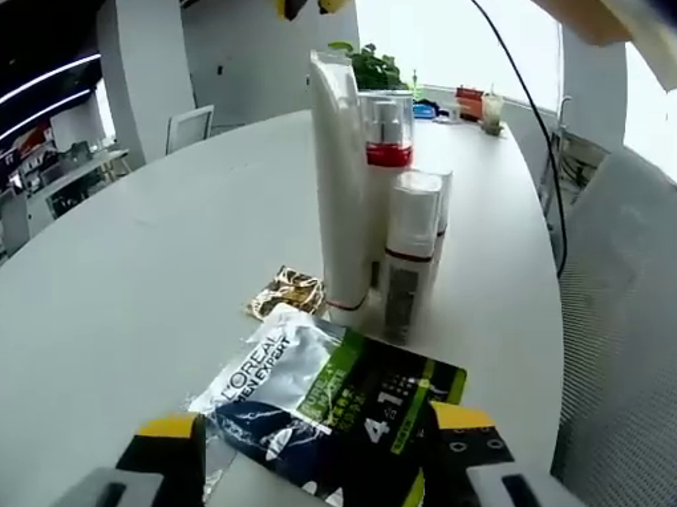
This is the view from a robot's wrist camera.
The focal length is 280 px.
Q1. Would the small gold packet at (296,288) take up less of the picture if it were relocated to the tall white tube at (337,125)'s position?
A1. no

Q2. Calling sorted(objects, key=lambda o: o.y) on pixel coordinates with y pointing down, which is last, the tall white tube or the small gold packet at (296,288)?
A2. the small gold packet

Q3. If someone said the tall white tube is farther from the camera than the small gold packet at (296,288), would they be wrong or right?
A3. wrong

